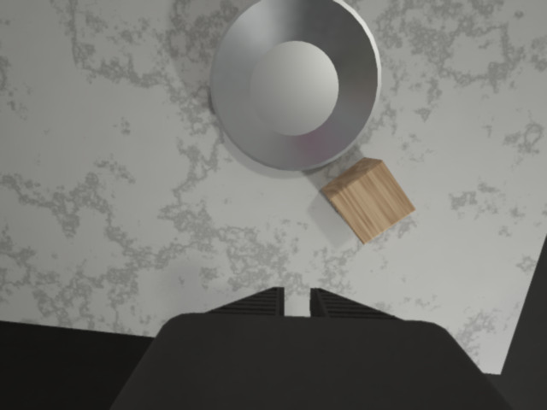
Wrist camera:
Could you estimate how far the block at (368,198) is from the camera? Answer in a sentence.
Answer: The image puts the block at (368,198) at a depth of 22.4 cm.
So how far away from us is the plate at (295,81) in this picture? Answer in a sentence.
Answer: From the look of it, the plate at (295,81) is 25.2 cm from the camera.
Checking: how far is the surface at (517,153) from my camera right now? Answer in a sentence.
Answer: The surface at (517,153) lies at roughly 26.2 cm from the camera.
Estimate how far from the lens the surface at (87,41) is. Answer in a sentence.
Answer: In this image, the depth of the surface at (87,41) is roughly 25.5 cm.
More than 20 cm between the camera and the surface at (457,280)? Answer yes or no.
Answer: Yes
